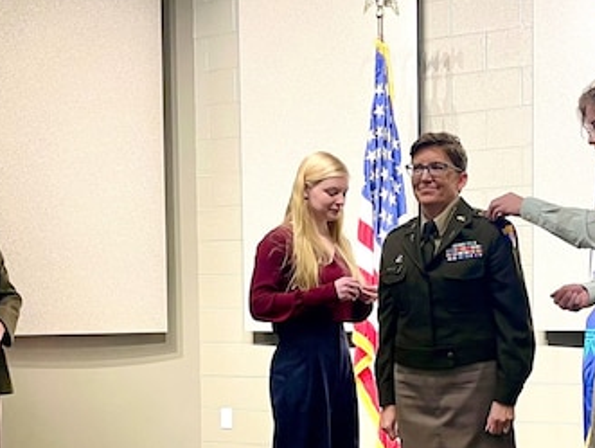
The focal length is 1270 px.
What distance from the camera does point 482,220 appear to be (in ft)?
10.9

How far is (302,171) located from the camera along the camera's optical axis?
3768 mm

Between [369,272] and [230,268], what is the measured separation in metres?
1.50

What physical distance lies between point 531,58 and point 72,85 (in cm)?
235

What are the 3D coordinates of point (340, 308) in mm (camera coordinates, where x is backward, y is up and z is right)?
(-3751, -250, 128)

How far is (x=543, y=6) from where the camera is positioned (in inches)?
237

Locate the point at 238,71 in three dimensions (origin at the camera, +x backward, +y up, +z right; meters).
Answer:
(-7.31, 0.85, -0.33)

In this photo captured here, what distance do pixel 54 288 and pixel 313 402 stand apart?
3107 millimetres

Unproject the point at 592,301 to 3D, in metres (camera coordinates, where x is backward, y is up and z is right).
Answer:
(-3.39, -0.21, 0.80)

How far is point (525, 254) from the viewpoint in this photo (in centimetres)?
607

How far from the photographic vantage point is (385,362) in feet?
11.4

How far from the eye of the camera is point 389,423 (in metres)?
3.45

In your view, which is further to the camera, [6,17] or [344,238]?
[6,17]

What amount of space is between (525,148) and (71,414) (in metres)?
2.71

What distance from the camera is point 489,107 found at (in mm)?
6230

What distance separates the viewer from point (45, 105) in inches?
259

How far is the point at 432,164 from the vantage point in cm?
337

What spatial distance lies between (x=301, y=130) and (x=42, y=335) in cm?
173

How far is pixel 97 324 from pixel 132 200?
0.71 metres

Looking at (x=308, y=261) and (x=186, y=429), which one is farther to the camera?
(x=186, y=429)
